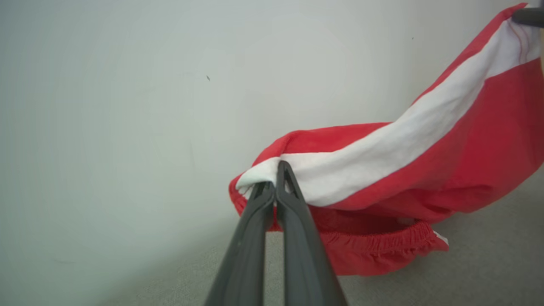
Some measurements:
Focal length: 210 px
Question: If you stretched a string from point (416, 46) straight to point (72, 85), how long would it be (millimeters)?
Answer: 759

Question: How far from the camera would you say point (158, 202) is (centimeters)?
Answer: 36.1

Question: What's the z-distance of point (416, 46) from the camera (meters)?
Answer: 0.564

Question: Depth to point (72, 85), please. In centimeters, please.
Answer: 27.9

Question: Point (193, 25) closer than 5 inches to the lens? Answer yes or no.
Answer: No.

